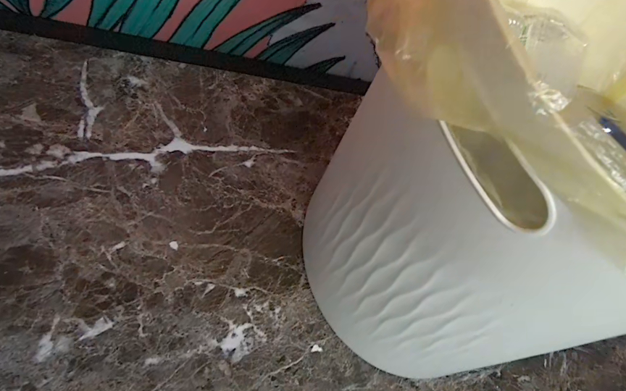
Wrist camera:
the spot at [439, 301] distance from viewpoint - 284 millimetres
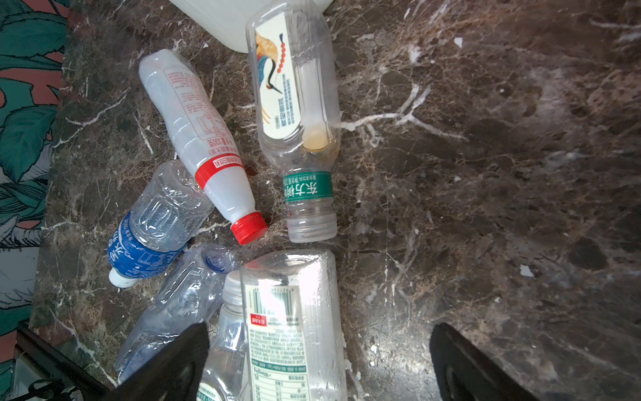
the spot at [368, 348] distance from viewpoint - 179 millimetres
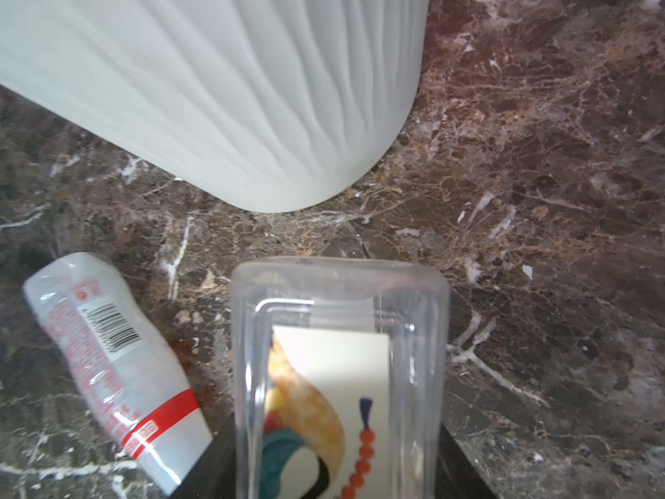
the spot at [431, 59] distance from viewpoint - 219 millimetres
